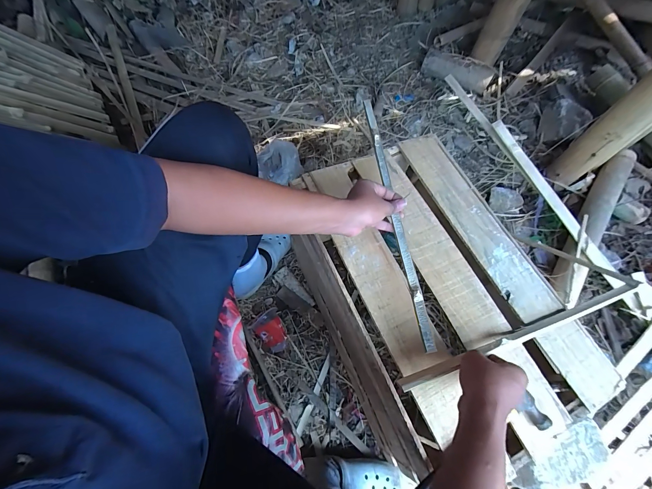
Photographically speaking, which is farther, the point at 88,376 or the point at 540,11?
the point at 540,11

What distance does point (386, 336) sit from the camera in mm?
487

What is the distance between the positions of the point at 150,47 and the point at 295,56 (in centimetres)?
52.7

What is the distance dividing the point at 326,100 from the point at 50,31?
935mm

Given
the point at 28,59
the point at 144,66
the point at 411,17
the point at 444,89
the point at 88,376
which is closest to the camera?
the point at 88,376

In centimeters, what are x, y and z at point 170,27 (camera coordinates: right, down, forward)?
(-60.0, -83.3, 113.8)

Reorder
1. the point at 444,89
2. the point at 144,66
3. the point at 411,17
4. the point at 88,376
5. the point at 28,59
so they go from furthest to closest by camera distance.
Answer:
the point at 411,17, the point at 444,89, the point at 144,66, the point at 28,59, the point at 88,376

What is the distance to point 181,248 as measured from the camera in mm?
405

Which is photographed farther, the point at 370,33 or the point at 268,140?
the point at 370,33

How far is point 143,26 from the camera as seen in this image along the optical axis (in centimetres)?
108.7

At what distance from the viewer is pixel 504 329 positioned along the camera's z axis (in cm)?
50.2

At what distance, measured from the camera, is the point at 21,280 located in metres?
0.216

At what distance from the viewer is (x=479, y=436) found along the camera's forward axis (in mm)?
316

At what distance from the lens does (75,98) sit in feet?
2.880

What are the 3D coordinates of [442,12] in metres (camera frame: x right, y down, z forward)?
(0.511, -1.013, 1.294)

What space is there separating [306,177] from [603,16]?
3.657 ft

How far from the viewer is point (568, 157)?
35.39 inches

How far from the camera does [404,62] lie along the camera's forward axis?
1.210 m

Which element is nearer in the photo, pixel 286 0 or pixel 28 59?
pixel 28 59

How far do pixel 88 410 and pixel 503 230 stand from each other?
67.4 cm

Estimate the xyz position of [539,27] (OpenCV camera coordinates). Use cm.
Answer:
(86.1, -87.8, 119.4)

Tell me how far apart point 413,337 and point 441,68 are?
1081mm

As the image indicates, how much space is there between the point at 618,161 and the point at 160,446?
1328mm
